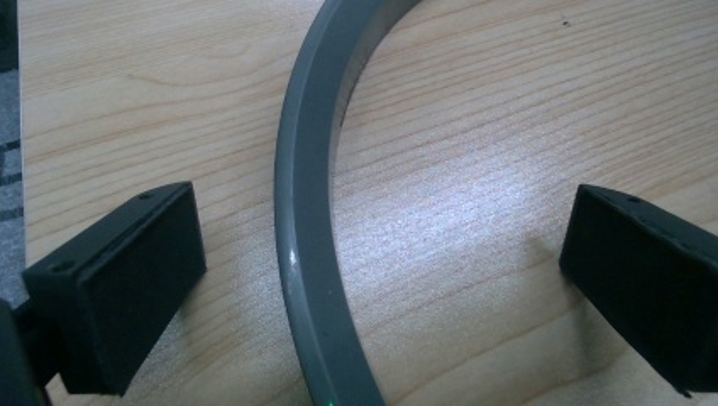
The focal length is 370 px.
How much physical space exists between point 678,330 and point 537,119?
73 millimetres

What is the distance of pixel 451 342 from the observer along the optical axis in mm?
89

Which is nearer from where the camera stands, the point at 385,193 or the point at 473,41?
the point at 385,193

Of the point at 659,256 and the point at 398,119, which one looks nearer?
the point at 659,256

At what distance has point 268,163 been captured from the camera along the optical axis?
0.108 meters

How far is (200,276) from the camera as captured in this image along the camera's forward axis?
0.091m

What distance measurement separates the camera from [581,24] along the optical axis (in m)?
0.132

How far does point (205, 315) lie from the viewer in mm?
91

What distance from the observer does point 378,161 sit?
10.8 cm

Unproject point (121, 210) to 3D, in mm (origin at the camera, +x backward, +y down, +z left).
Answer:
(-70, 1, 46)

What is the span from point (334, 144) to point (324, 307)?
0.152 ft

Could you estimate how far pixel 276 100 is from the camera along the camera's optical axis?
0.382 feet

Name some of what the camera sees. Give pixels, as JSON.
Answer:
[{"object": "grey ring", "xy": [309, 254]}]

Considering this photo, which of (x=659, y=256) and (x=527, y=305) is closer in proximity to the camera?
(x=659, y=256)

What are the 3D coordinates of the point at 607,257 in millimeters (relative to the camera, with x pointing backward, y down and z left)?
(-74, 11, -50)

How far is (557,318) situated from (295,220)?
7.0 cm

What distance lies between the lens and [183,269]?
0.254 ft

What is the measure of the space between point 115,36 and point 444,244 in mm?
130
